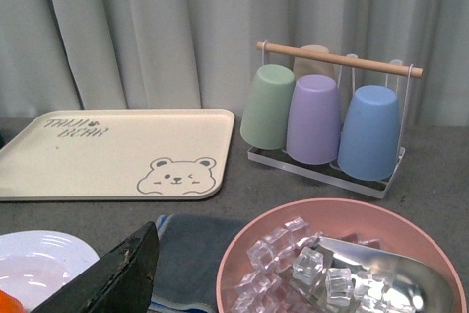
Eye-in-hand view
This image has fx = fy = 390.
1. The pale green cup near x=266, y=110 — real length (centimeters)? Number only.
12.3
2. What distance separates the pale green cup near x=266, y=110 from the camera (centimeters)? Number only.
55.1
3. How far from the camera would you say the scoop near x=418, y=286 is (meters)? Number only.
0.313
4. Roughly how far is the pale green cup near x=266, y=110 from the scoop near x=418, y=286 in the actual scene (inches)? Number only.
12.4
